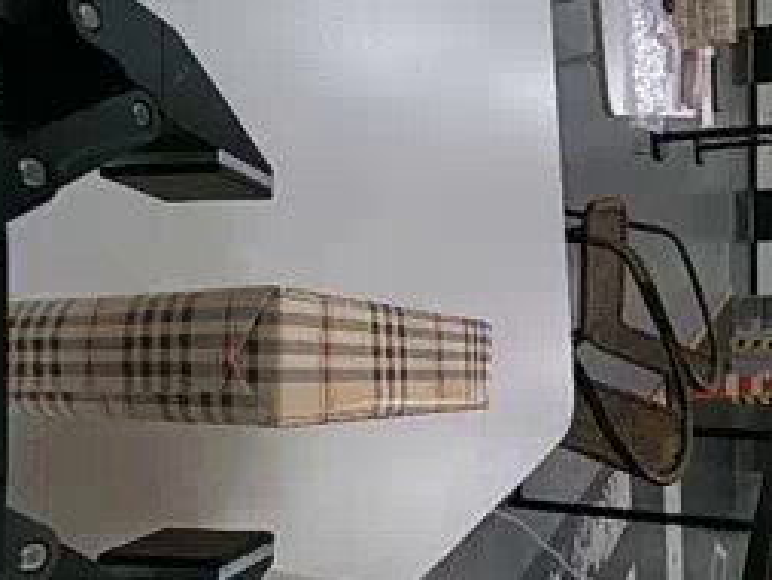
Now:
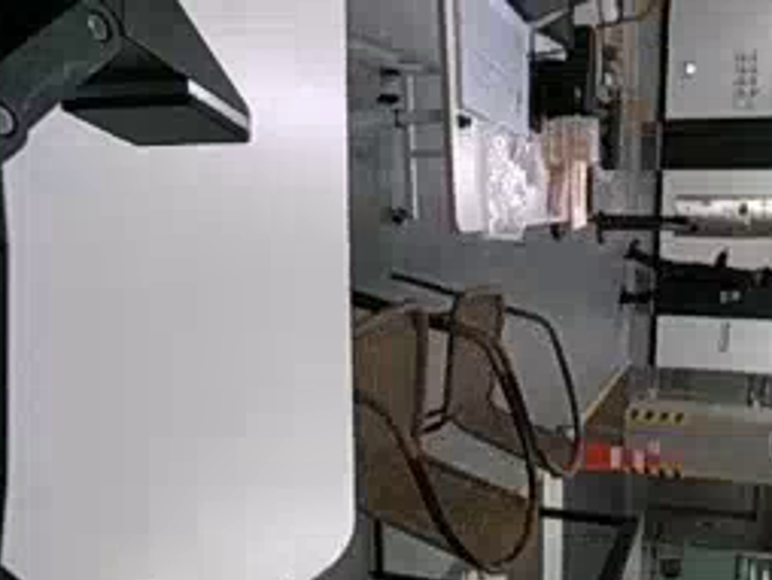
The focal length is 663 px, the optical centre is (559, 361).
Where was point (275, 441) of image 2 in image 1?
[512, 293]
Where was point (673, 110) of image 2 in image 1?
[765, 17]
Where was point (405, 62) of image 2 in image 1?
out of view
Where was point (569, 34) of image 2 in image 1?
out of view
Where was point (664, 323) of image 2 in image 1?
[764, 248]
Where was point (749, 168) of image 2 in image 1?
out of view
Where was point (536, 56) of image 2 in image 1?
out of view
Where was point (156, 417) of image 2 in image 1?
[419, 242]
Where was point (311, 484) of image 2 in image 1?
[543, 347]
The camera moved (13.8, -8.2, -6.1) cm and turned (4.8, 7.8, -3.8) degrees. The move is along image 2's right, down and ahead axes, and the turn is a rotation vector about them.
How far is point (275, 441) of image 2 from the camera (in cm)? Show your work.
Same point in image 1: (512, 293)
Lens distortion: small
With the camera's turn undone = (512, 293) rotated by (-4.8, -7.8, 3.8) degrees = (423, 342)
Shift in x = 423 - 275 = 148 px
Pixels from centre = 423 - 559 = -136 px
Depth = (focal length * move right - pixels from centre * move ahead) / shift = (663 * 13.8 - (-136) * (-6.1)) / 148 = (9149.4 - 829.6) / 148 = 8319.8 / 148 = 56.2 cm
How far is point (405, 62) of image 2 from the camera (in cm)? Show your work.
Same point in image 1: out of view, so can't triangulate
Depth ≈ 209.7 cm
